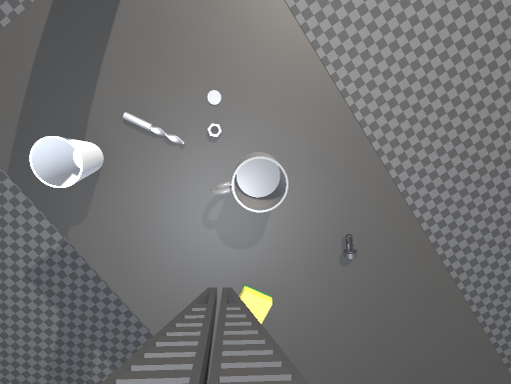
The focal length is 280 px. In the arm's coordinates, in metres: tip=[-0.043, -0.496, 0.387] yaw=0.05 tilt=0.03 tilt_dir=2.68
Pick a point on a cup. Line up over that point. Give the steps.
Cup: pixel (64, 160)
Spot straight below the gripper: (241, 176)
Offset right in the image ≈ -0.271 m
Offset up in the image ≈ 0.025 m
Image right, in the arm's axes = (cos(yaw), sin(yaw)) = (cos(0.05), sin(0.05)) = (0.999, 0.050)
Image up, in the arm's axes = (-sin(yaw), cos(yaw)) = (-0.050, 0.999)
Move = offset right * image right + offset up * image up = -0.271 * (0.999, 0.050) + 0.025 * (-0.050, 0.999) = (-0.272, 0.011) m
Goal = tip + move = (-0.043, -0.496) + (-0.272, 0.011) = (-0.315, -0.485) m
Length of the move = sqrt((-0.272)^2 + 0.011^2) = 0.272 m
Lined up before moving (within 0.02 m)? 0.272 >= 0.02, so no
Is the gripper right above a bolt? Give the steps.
Bolt: pixel (349, 248)
Spot straight below the gripper: (241, 176)
Offset right in the image ≈ 0.185 m
Offset up in the image ≈ -0.121 m
Image right, in the arm's axes = (cos(yaw), sin(yaw)) = (cos(0.05), sin(0.05)) = (0.999, 0.050)
Image up, in the arm's axes = (-sin(yaw), cos(yaw)) = (-0.050, 0.999)
Move = offset right * image right + offset up * image up = 0.185 * (0.999, 0.050) + (-0.121) * (-0.050, 0.999) = (0.191, -0.112) m
Goal = tip + move = (-0.043, -0.496) + (0.191, -0.112) = (0.148, -0.608) m
Length of the move = sqrt(0.191^2 + (-0.112)^2) = 0.221 m
Lined up (within 0.02 m)? 0.221 >= 0.02, so no
